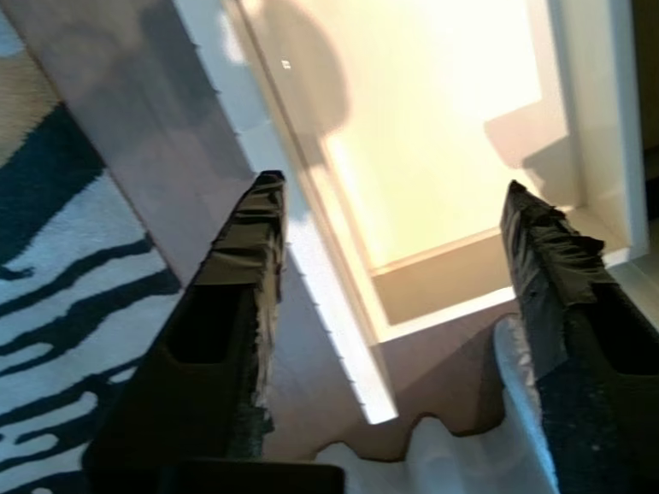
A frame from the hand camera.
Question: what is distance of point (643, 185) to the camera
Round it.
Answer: approx. 35 cm

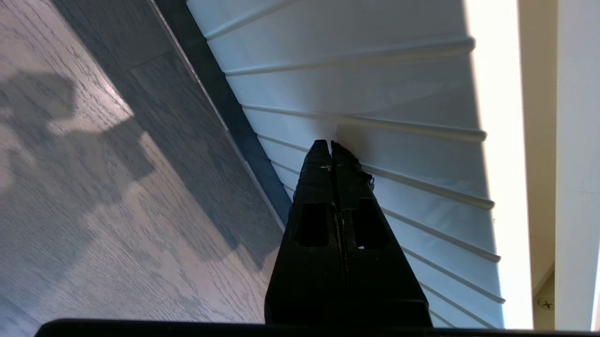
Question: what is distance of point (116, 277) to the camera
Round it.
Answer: approx. 45 cm

